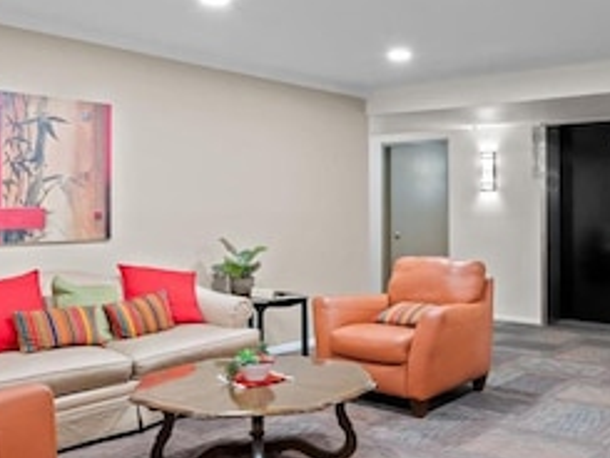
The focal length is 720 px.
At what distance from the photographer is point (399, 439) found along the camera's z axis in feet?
13.2

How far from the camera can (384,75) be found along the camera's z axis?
6.76 metres

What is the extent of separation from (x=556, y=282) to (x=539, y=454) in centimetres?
442

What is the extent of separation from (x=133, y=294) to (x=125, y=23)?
187 cm

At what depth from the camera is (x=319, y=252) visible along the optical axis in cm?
721

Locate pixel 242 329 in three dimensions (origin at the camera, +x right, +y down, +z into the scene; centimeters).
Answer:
(-40, 72, 523)

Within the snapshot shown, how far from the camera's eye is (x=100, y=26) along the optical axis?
5171mm

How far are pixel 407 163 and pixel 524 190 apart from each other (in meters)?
1.73

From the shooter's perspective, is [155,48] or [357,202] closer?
[155,48]

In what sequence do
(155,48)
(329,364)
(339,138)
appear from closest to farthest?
(329,364) < (155,48) < (339,138)

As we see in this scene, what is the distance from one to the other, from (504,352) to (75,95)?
4086mm

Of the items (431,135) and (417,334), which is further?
(431,135)

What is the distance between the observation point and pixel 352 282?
753 cm

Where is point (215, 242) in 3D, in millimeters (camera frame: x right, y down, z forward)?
(-705, 117, 6250)

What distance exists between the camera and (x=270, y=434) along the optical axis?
13.7ft

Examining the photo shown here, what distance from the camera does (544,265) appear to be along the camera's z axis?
7664 millimetres

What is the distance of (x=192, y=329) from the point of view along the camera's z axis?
5.10 metres

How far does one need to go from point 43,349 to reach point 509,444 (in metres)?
2.74

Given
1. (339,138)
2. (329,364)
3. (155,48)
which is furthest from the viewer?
(339,138)

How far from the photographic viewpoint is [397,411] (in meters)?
4.56

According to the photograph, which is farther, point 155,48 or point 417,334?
point 155,48

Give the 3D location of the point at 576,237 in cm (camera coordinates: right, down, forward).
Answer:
(305, 10, 772)

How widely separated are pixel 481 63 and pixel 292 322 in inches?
116
